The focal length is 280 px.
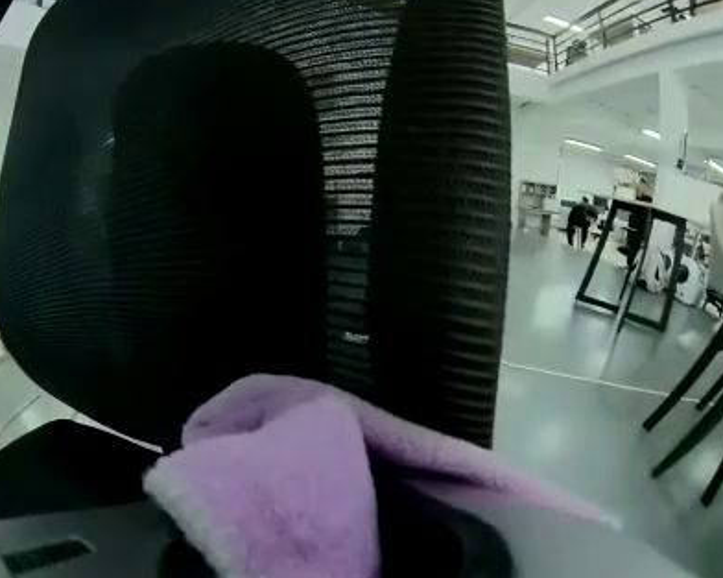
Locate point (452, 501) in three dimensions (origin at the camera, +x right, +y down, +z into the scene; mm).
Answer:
(27, 59, 63)

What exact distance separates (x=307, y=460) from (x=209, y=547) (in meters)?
0.035

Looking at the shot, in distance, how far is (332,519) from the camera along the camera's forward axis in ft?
0.198

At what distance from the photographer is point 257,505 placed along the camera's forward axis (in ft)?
0.181

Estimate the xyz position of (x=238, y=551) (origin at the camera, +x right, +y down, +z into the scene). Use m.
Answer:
(-0.030, 0.062, 0.045)

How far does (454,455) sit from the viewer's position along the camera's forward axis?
0.263 feet

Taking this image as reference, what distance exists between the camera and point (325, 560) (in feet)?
0.174

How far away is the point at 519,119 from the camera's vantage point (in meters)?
4.429

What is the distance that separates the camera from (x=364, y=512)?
2.58 inches

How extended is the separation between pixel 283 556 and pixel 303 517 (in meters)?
0.012

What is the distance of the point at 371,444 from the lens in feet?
0.276

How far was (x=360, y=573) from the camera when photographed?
54 mm

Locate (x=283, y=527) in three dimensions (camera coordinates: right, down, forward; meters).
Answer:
(-0.020, 0.060, 0.054)

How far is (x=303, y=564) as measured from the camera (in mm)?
50
